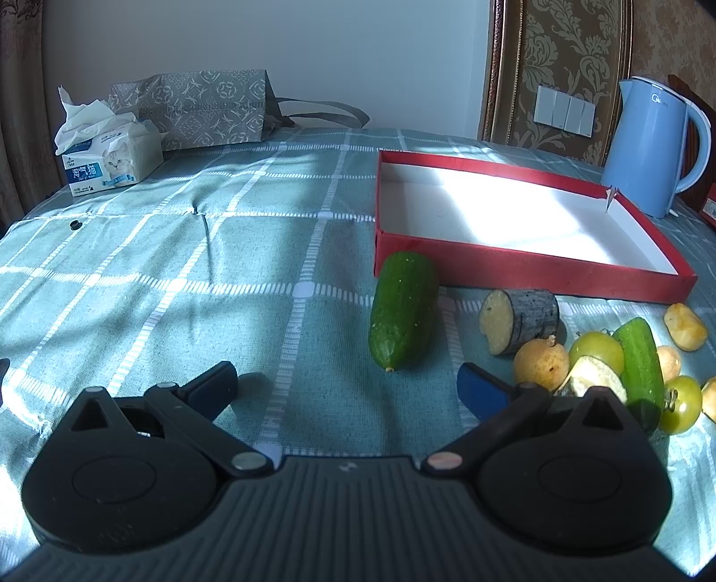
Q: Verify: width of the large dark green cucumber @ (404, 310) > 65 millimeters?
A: No.
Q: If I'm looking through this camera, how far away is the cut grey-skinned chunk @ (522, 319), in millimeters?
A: 149 millimeters.
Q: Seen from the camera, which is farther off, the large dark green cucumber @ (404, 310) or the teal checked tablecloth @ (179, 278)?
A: The teal checked tablecloth.
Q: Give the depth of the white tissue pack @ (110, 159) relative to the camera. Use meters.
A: 0.330 meters.
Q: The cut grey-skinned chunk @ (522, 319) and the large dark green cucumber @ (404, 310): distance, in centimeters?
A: 6.0 centimeters.
